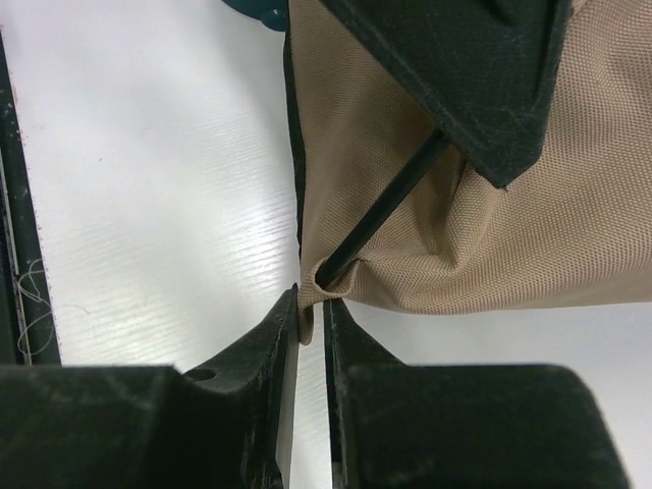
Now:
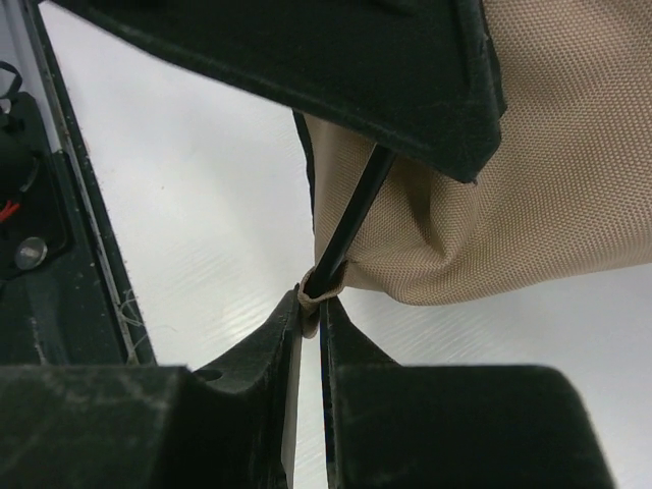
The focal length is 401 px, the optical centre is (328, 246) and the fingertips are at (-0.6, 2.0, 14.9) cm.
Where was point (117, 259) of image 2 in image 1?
[27, 223]
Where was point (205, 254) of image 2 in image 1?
[138, 237]
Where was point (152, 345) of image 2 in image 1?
[55, 325]
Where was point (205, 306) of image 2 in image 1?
[128, 291]
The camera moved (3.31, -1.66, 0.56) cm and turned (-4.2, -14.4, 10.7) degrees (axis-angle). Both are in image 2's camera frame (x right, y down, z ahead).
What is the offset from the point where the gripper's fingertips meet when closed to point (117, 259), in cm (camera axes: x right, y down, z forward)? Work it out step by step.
In image 1: (27, 223)
Lens distortion: small
Without the rotation = (27, 223) rotated by (4.2, 14.4, -10.7) degrees = (159, 239)
Parallax in x = 159 - 117 = 42 px
Pixels from centre = 159 - 328 = -169 px
Depth = (focal length * move right - pixels from centre * move ahead) / parallax = (401 * 3.31 - (-169) * 0.56) / 42 = (1327.31 - (-94.64)) / 42 = 1421.95 / 42 = 33.9 cm
Right of the camera: about -18.1 cm
Down from the camera: about 1.1 cm
Offset = (right, down, depth) - fingertips = (-18.1, 1.1, 33.9) - (-0.6, 2.0, 14.9) = (-17.5, -0.9, 19.0) cm
Would the fingertips close on that exact spot? no
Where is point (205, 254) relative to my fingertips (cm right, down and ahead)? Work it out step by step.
In image 1: (138, 237)
Lens distortion: small
Without the rotation = (138, 237) rotated by (4.2, 14.4, -10.7) degrees = (249, 233)
Parallax in x = 249 - 205 = 44 px
Pixels from centre = 249 - 328 = -79 px
Depth = (focal length * move right - pixels from centre * move ahead) / parallax = (401 * 3.31 - (-79) * 0.56) / 44 = (1327.31 - (-44.24)) / 44 = 1371.55 / 44 = 31.2 cm
Right of the camera = (x - centre x) * depth / focal length = (205 - 328) * 31.2 / 401 = -9.6 cm
Down from the camera = (y - centre y) * depth / focal length = (254 - 246) * 31.2 / 401 = 0.6 cm
Offset = (right, down, depth) - fingertips = (-9.6, 0.6, 31.2) - (-0.6, 2.0, 14.9) = (-9.0, -1.4, 16.3) cm
Would the fingertips close on that exact spot? no
